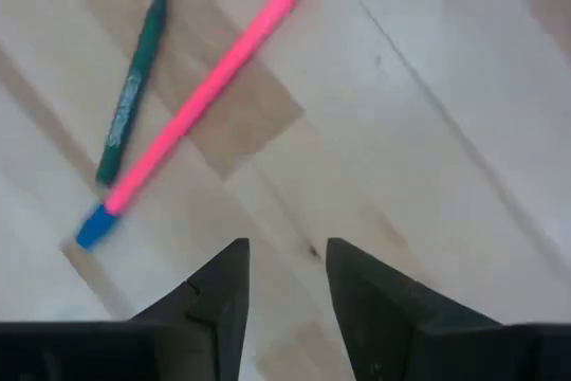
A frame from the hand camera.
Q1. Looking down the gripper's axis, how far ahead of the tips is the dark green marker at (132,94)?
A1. Estimated 5.5 centimetres.

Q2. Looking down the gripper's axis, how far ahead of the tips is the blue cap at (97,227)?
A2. Estimated 4.3 centimetres.

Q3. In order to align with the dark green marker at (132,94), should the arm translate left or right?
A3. Looks like left.

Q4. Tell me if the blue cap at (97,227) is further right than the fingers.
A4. no

